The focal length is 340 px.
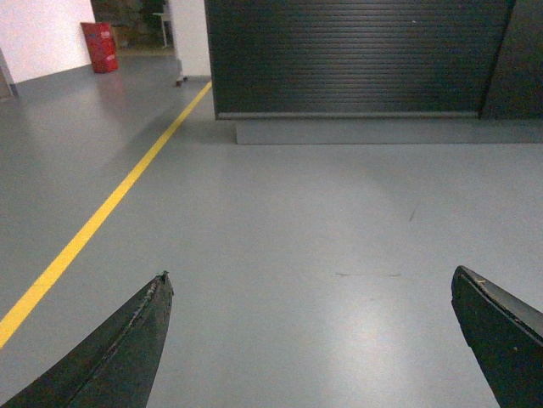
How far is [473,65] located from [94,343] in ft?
6.104

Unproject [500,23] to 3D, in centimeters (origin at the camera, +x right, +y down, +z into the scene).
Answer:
(94.5, -80.7, 146.2)

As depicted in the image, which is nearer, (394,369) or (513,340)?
(513,340)

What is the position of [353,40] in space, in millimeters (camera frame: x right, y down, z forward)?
(317, -743, 1480)

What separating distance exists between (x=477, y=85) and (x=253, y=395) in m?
1.640

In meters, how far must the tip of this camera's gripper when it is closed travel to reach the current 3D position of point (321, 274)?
0.867

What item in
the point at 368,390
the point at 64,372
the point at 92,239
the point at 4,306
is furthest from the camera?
the point at 92,239

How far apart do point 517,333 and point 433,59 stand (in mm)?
1733

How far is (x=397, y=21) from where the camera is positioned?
1.448m

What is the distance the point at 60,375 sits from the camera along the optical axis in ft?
0.214

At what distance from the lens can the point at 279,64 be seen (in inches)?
59.91

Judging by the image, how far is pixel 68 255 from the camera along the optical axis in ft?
3.359

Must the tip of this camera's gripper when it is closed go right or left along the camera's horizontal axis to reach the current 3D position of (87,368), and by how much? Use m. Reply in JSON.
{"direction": "left", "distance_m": 0.046}

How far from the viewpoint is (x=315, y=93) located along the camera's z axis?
1.584 meters

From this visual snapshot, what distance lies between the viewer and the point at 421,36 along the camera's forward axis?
1.477m

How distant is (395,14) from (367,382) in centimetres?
143.2

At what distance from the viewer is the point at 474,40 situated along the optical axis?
1491mm

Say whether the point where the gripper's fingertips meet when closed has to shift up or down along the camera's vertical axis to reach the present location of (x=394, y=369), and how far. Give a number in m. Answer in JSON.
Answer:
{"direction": "down", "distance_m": 0.306}

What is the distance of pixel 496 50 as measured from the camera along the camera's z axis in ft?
4.970

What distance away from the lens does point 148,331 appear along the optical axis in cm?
8.4

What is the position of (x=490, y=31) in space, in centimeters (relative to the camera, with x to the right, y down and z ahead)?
(91.4, -78.2, 147.6)

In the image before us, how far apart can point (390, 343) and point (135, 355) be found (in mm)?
778

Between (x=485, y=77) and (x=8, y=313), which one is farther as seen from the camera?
(x=485, y=77)

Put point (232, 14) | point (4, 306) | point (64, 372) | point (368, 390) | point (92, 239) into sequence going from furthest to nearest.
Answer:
point (232, 14)
point (92, 239)
point (4, 306)
point (368, 390)
point (64, 372)

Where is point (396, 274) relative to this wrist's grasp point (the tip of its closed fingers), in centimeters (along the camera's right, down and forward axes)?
(31.4, 15.3, 84.7)

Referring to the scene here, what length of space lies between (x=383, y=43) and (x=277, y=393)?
1443 mm

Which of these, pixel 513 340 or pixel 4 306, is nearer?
pixel 513 340
